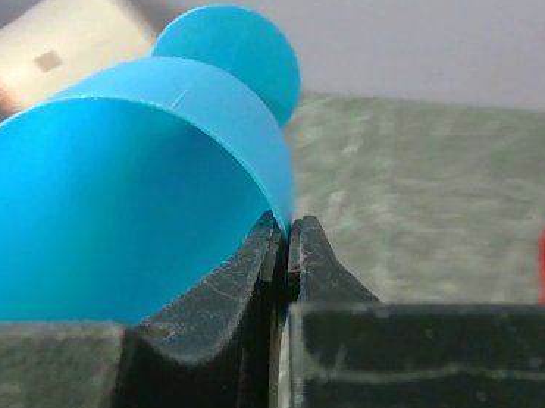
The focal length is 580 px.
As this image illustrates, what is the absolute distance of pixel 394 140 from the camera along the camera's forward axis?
0.741 meters

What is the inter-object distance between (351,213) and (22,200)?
22.28 inches

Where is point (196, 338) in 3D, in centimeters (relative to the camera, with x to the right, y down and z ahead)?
(-1.0, 1.7, 7.6)

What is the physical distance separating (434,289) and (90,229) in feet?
1.663

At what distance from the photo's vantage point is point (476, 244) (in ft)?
2.084

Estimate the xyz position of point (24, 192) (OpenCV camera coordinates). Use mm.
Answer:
(-68, -3, 162)

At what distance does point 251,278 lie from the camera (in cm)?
10.1

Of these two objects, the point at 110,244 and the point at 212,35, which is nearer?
the point at 110,244

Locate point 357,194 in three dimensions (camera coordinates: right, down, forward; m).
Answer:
(0.106, -0.012, 0.715)

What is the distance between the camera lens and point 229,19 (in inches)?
10.47

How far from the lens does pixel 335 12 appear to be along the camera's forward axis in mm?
674

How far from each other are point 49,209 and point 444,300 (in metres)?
0.519

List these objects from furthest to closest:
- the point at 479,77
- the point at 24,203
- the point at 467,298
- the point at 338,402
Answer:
the point at 479,77
the point at 467,298
the point at 24,203
the point at 338,402

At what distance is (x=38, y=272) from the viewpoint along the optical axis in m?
0.165

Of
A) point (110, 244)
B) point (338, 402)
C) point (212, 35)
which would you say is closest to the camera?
point (338, 402)

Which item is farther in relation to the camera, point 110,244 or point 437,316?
point 110,244

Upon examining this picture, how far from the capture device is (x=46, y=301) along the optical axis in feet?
0.535

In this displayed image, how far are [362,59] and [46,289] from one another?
2.073ft

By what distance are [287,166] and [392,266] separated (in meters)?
0.524

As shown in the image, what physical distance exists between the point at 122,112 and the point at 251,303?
0.114 meters

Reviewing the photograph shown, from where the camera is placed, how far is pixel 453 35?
0.639m

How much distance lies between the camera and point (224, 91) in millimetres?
148

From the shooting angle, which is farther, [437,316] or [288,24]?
[288,24]
